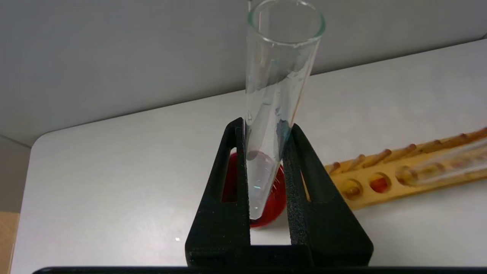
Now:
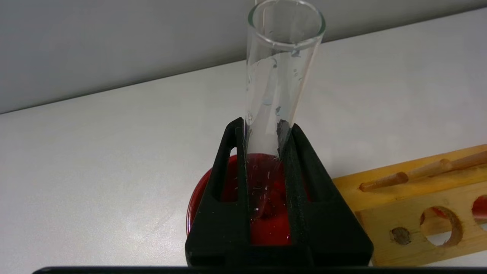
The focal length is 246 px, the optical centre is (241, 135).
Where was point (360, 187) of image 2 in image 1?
hidden
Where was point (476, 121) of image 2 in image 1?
[401, 133]
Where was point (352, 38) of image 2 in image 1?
[321, 74]
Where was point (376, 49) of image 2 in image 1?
[337, 82]
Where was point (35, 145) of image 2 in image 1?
[97, 149]
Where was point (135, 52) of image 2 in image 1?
[170, 86]
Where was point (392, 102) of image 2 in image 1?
[346, 120]
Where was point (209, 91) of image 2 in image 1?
[220, 112]
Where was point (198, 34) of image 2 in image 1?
[213, 74]
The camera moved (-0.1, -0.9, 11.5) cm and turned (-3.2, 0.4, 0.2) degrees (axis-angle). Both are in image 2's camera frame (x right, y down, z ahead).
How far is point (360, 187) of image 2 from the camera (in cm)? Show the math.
Match in image 1: hidden, so can't triangulate
Depth: about 21.5 cm
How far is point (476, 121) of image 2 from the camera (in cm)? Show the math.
Match in image 1: (401, 133)
Lens distortion: small
Without the rotation = (401, 133) rotated by (3.2, -0.4, -0.2) degrees = (399, 119)
Parallax in x = 399 - 476 = -77 px
Pixels from centre = 399 - 241 = 158 px
Depth = (focal length * move right - pixels from centre * move ahead) / parallax = (246 * (-0.1) - 158 * 11.5) / (-77) = (-24.6 - 1817) / (-77) = -1841.6 / (-77) = 23.9 cm
